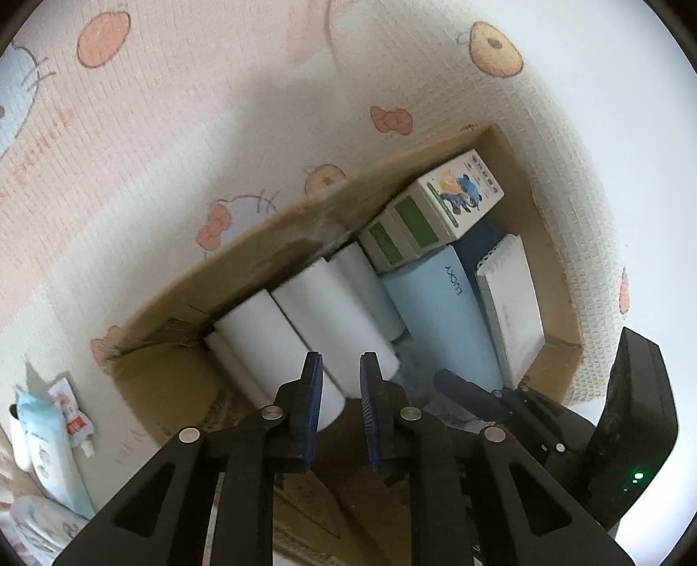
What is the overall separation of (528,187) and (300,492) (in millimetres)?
302

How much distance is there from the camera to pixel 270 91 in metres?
0.283

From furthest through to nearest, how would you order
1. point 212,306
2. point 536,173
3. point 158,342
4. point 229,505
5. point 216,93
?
point 216,93 > point 536,173 > point 212,306 > point 158,342 > point 229,505

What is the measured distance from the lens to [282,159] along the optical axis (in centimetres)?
29.9

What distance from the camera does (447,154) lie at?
0.176 metres

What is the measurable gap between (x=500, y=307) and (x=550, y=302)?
0.256 ft

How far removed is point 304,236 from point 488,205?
14.0 centimetres

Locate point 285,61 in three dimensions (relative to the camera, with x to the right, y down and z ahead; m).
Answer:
(-0.081, -0.290, 0.268)

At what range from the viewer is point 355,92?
267 mm

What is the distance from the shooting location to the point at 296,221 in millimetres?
124

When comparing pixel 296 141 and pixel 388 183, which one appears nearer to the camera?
pixel 388 183

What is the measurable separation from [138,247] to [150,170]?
0.092 m

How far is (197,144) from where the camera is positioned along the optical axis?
261 mm

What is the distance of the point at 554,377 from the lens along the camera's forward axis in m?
0.206

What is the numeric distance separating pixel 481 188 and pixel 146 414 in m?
0.249

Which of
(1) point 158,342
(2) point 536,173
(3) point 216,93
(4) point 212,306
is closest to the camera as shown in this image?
(1) point 158,342

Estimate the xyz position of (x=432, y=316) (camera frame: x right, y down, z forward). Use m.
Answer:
(0.063, 0.025, 0.201)

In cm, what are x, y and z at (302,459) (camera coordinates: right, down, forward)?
(-1.3, 4.9, 6.6)

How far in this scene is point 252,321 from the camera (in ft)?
0.538

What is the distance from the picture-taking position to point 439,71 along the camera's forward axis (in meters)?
0.177

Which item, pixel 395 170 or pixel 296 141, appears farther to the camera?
pixel 296 141

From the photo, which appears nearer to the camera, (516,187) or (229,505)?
(229,505)

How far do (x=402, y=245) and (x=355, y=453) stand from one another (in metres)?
0.225
